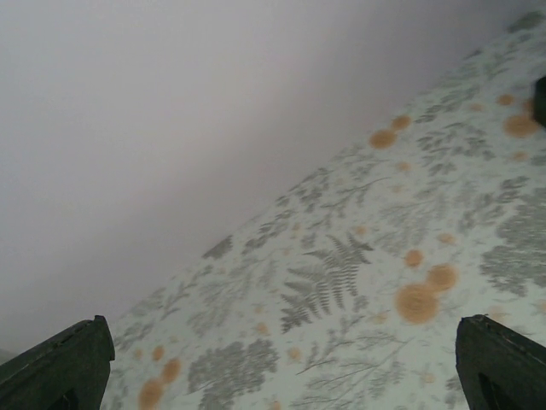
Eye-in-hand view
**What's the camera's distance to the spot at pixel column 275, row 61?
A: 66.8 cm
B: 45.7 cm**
B

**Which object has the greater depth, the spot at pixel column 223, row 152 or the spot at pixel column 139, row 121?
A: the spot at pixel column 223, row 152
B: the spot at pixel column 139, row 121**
A

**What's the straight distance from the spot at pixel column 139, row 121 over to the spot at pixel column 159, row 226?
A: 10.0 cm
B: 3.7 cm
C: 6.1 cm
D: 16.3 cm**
D

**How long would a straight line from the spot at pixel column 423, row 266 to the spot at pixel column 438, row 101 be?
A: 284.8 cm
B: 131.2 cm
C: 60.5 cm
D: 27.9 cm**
D

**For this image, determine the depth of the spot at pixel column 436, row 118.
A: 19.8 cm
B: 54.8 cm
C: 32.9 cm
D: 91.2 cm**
B

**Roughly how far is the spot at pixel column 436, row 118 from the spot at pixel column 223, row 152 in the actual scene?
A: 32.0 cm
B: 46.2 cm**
A

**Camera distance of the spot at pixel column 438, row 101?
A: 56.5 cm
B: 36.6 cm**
A

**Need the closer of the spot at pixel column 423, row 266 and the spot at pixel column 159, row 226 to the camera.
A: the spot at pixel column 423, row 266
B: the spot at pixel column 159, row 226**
A

